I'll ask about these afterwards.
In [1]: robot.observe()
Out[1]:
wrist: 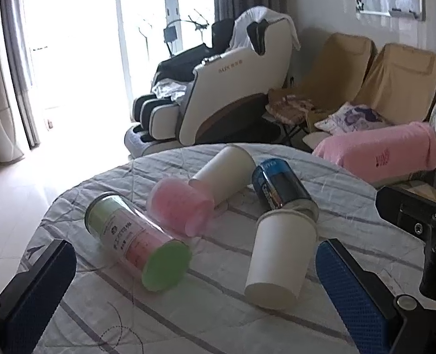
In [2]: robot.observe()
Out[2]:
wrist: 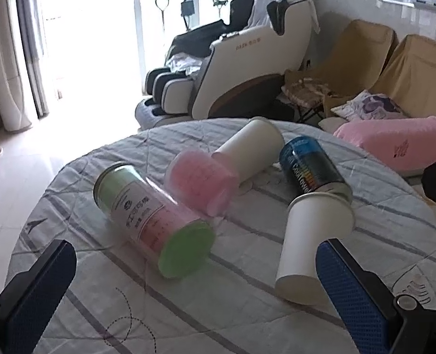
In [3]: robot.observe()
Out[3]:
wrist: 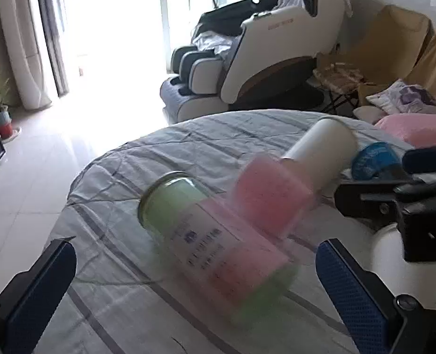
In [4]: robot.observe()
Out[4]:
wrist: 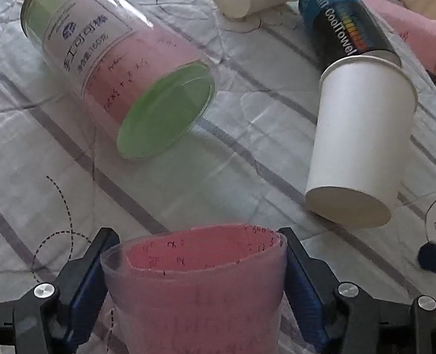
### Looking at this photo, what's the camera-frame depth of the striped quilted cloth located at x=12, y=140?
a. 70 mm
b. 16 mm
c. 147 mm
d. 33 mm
c.

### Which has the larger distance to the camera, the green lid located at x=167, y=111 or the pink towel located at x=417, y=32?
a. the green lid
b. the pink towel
b.

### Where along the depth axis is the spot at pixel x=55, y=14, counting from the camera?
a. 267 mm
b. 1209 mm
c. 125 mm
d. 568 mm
c.

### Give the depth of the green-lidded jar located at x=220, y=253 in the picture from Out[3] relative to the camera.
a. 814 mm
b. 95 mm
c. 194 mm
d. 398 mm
c.

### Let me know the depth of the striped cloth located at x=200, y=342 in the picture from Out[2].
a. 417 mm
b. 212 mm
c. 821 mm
b.

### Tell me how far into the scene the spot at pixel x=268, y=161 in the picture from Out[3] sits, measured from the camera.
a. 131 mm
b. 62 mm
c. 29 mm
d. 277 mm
d.

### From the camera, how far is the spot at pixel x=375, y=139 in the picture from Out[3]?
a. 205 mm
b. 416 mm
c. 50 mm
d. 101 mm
b.

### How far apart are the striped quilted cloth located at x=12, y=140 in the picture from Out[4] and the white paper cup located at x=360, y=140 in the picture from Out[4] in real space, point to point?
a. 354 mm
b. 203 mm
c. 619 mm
b.

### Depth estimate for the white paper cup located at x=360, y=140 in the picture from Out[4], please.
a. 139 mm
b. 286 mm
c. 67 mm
a.

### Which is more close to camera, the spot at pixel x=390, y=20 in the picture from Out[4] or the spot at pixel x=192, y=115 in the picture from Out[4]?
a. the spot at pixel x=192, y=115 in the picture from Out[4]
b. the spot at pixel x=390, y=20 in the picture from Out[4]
a.

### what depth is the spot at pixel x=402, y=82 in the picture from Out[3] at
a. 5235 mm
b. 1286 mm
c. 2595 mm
b.

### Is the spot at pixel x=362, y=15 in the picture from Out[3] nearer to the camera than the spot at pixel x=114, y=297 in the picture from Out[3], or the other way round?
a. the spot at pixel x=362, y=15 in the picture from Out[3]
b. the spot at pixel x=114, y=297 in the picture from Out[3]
b.

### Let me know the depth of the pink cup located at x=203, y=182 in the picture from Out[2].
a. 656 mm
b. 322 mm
b.

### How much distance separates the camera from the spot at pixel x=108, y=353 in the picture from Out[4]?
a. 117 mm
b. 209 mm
a.

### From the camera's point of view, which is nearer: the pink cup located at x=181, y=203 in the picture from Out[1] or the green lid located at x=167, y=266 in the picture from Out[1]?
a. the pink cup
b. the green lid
b.

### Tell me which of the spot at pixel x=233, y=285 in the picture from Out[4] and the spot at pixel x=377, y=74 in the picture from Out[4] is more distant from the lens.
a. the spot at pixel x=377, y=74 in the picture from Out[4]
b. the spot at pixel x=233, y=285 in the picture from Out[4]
a.

